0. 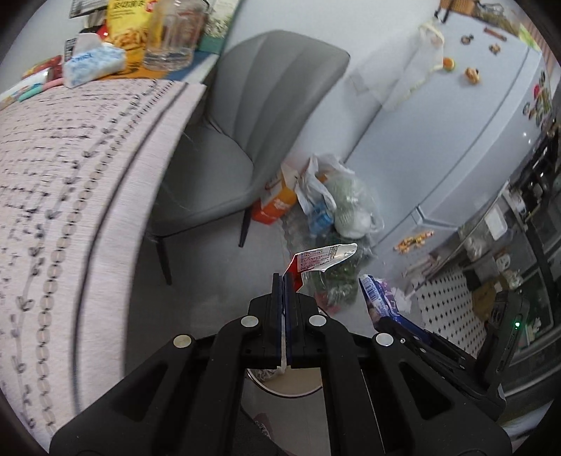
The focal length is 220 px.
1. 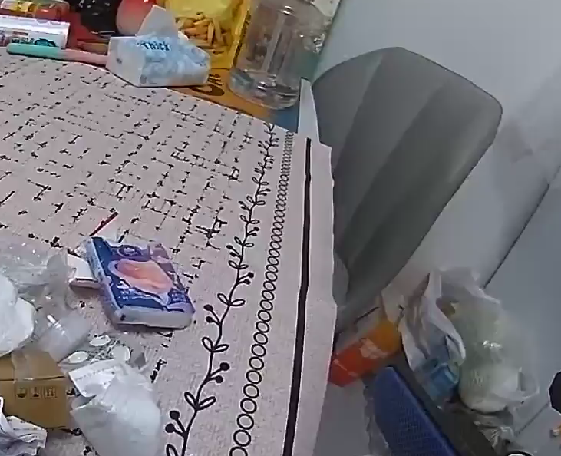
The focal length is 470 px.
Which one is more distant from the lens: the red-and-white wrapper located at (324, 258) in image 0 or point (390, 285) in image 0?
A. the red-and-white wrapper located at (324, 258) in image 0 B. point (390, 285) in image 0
B.
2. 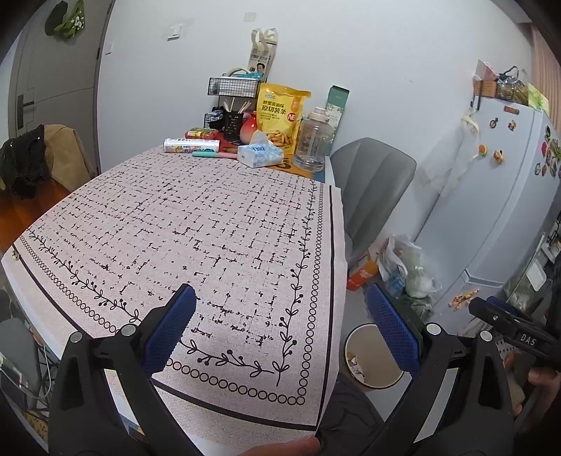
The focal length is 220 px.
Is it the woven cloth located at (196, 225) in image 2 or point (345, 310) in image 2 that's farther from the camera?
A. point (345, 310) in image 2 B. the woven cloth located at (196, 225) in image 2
A.
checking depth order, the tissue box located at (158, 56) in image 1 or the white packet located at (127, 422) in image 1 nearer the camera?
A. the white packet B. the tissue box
A.
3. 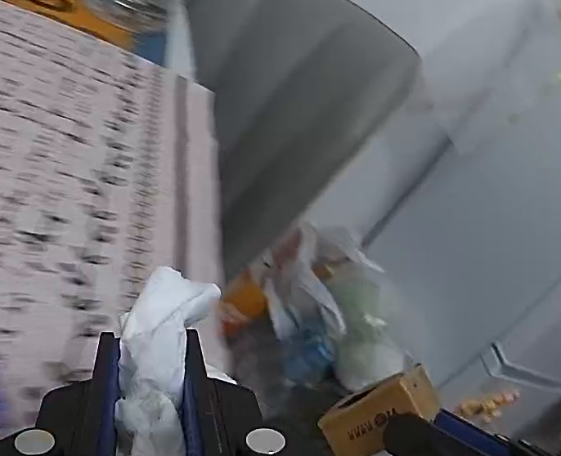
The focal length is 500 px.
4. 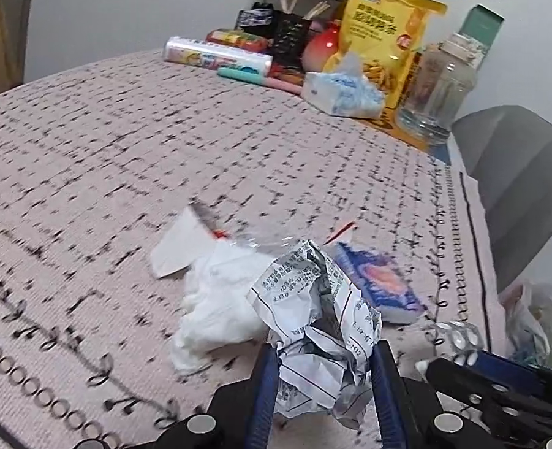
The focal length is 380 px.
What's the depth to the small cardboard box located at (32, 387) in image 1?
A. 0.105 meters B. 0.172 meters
B.
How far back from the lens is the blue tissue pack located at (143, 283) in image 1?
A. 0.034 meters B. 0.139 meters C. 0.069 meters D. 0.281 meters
D.
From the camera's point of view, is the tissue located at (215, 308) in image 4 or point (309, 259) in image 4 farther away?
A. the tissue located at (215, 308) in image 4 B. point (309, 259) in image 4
A.
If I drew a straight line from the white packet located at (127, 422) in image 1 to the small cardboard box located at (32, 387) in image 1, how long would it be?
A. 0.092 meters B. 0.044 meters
B.
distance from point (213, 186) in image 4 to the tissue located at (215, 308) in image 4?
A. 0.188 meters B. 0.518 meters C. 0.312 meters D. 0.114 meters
A.
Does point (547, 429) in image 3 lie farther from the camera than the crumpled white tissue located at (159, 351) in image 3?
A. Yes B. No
A.
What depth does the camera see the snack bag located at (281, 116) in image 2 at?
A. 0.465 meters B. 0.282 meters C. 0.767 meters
C.
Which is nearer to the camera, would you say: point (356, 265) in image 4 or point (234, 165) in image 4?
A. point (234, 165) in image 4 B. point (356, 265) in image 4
B.
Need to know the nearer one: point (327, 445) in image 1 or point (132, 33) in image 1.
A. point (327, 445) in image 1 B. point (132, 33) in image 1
B.
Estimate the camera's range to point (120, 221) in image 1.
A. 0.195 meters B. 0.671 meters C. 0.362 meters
C.
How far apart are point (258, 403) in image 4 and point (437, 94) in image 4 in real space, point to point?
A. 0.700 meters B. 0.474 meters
A.
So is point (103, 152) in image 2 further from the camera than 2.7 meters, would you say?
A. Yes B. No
B.
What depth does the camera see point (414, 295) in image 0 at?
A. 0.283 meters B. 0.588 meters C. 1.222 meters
C.
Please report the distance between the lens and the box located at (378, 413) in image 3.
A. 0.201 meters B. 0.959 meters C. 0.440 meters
A.
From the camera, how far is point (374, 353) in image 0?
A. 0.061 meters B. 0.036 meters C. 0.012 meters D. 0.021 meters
A.
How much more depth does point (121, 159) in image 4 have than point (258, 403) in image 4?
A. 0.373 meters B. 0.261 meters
B.
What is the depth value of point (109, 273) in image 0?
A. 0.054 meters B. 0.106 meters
B.
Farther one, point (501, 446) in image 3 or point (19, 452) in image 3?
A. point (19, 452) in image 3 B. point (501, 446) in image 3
B.
